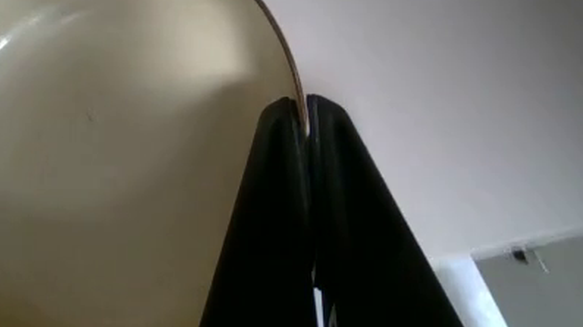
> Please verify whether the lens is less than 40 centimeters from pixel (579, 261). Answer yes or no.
yes
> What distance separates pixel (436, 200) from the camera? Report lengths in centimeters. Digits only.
18
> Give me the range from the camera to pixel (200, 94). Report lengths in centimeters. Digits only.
16
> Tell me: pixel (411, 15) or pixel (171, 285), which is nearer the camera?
pixel (171, 285)
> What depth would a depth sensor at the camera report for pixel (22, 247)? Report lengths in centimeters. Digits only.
16
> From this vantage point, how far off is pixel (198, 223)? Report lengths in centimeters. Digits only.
16
